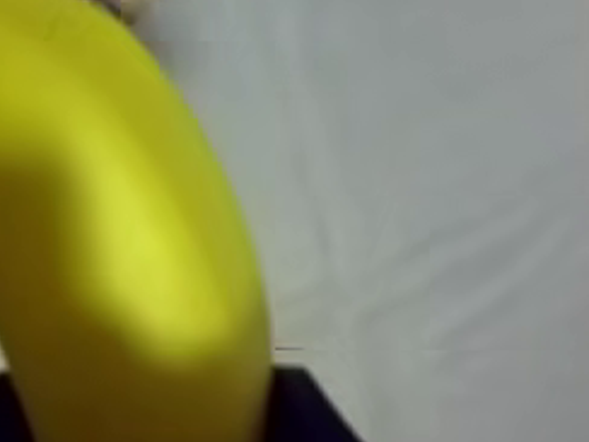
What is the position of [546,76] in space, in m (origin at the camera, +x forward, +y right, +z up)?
(0.451, 0.126, 0.071)

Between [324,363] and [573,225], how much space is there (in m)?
0.158

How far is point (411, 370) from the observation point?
1.489ft

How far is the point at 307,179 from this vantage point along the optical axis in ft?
1.312

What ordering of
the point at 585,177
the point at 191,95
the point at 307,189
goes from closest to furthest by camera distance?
the point at 191,95 < the point at 307,189 < the point at 585,177

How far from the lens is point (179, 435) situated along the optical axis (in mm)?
106

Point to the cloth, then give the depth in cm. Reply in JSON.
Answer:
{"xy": [447, 119], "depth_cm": 42.8}

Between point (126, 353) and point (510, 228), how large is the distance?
382 mm

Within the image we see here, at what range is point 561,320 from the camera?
49.6cm

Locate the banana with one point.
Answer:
[71,216]

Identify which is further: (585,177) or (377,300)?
(585,177)

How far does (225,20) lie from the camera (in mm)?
365

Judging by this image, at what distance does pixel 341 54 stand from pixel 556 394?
240mm

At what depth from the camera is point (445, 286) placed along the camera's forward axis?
0.450m

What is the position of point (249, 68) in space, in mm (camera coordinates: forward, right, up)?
(375, -18, 61)

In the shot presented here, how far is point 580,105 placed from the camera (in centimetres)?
46.7

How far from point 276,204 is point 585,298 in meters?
0.205

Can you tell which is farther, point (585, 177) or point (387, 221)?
point (585, 177)

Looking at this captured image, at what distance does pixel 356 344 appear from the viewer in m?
0.434
